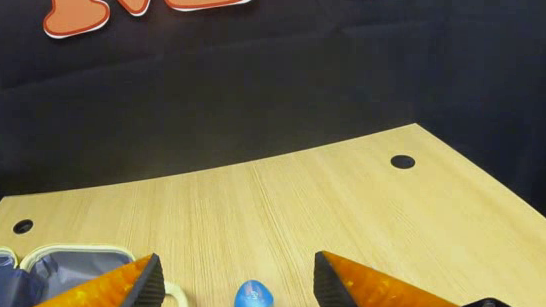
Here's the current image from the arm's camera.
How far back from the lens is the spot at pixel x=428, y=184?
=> about 573 millimetres
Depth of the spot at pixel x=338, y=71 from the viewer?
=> about 601 millimetres
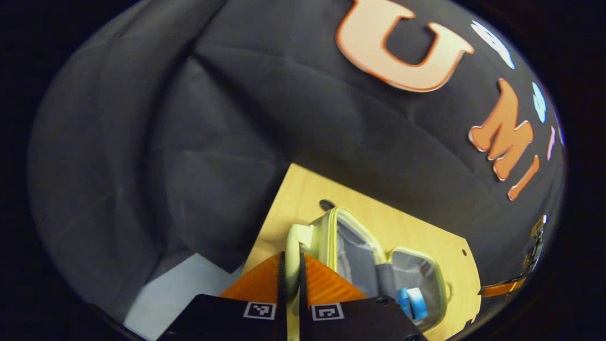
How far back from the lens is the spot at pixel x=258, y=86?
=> about 422 millimetres
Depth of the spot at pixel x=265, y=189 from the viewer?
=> about 660 millimetres
